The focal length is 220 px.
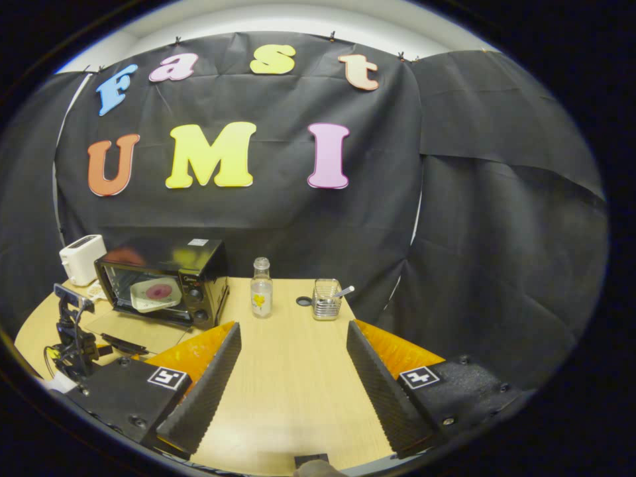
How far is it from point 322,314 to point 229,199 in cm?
57.3

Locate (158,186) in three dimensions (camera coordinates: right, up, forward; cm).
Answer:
(-62.2, 24.5, 64.7)

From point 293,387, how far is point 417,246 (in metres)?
0.816

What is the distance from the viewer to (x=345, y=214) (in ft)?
2.793

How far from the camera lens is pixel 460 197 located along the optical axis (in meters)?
0.664

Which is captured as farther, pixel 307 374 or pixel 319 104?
pixel 319 104

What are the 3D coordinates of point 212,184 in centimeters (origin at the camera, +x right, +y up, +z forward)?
(-39.4, 23.9, 71.8)

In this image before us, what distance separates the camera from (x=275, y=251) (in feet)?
2.741

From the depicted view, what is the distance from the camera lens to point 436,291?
0.760m

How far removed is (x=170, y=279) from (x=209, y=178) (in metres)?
0.480

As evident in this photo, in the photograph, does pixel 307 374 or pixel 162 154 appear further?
pixel 162 154

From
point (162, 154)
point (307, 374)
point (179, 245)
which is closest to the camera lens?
point (307, 374)

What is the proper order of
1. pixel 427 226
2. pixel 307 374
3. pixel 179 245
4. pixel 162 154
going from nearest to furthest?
pixel 307 374 < pixel 179 245 < pixel 162 154 < pixel 427 226

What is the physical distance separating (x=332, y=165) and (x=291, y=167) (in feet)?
0.517

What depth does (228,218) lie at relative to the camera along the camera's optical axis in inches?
30.12

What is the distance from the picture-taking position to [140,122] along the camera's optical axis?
527 mm

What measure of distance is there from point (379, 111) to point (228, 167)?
71.0cm

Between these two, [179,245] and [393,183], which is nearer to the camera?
[179,245]

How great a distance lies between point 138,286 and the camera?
39.1 cm

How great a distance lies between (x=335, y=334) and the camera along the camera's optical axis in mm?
499

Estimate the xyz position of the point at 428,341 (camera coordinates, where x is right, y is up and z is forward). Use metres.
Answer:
(0.498, -0.489, 0.724)

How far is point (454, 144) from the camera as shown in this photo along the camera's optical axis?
64.8cm

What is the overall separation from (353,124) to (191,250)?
79.9cm
